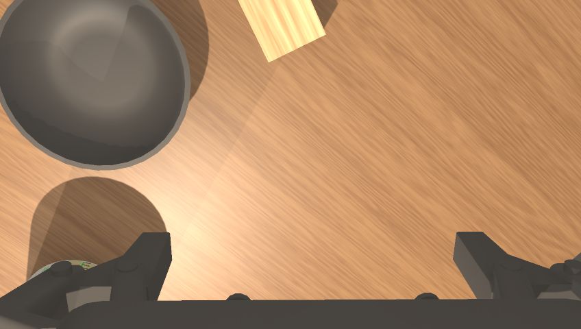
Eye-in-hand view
(1) I want to know how far the bowl at pixel (93, 79) is from the camera. (in inches) Round it. Answer in JSON.
Solution: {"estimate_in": 12}
(2) With respect to the gripper, is the bowl at pixel (93, 79) located on the left or on the right? Answer in JSON.
Solution: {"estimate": "left"}
(3) To get my fingers lined up with the spot at pixel (450, 245), which way and how far do I move sideways in inches? Round it. Answer in JSON. Positive means right.
Solution: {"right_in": 4}
